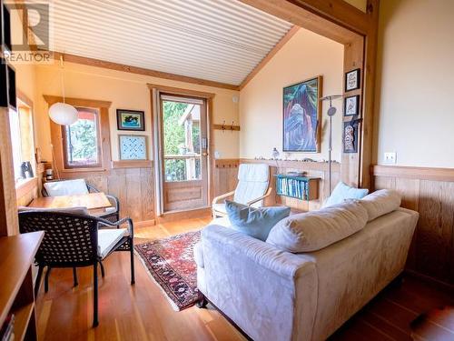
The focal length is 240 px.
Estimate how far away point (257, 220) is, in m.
1.451
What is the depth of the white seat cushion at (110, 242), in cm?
196.0
